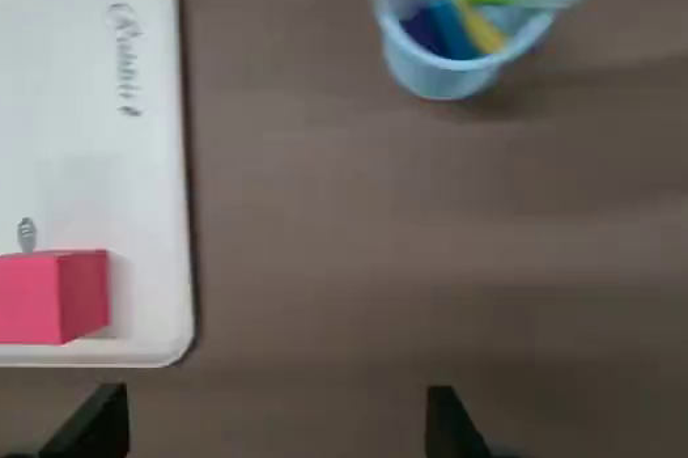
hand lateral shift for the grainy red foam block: 0.172m left
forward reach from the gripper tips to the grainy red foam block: 0.176m
